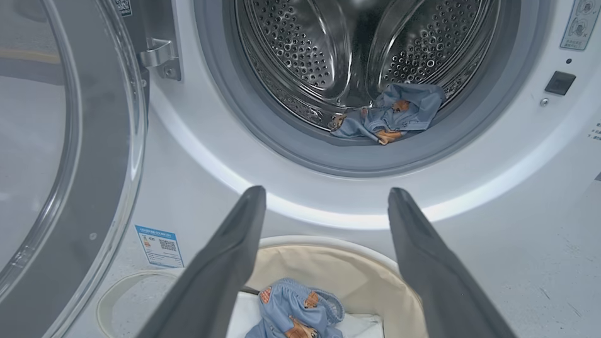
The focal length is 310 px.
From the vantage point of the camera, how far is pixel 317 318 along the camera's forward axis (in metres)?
0.442

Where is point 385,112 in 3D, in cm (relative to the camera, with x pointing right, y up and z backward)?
(12.1, 7.9, -42.9)

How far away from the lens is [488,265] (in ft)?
1.438

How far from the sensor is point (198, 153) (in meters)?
0.403

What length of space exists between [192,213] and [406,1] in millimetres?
530

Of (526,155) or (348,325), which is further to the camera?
(348,325)

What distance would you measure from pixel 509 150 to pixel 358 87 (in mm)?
405

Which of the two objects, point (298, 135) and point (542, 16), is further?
point (298, 135)

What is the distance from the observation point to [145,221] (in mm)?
507

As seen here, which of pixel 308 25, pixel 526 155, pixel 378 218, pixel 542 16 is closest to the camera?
pixel 542 16

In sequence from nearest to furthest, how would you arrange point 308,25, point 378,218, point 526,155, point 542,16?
point 542,16
point 526,155
point 378,218
point 308,25

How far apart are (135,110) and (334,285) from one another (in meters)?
0.386

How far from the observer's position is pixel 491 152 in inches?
13.37

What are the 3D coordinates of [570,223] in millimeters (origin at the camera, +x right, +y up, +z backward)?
(792, -164, -813)

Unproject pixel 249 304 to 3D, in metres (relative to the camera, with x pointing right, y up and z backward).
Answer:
(-0.074, -0.200, -0.468)

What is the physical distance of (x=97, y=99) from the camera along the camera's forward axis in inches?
8.30

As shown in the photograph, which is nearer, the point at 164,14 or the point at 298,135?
the point at 164,14

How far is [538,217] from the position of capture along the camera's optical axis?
363 mm

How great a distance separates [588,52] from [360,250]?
0.350 metres

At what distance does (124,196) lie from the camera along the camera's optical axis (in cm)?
22.2

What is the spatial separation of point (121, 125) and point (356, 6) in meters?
0.527

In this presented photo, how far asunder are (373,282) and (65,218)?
376 mm

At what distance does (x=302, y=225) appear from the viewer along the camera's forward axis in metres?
0.445
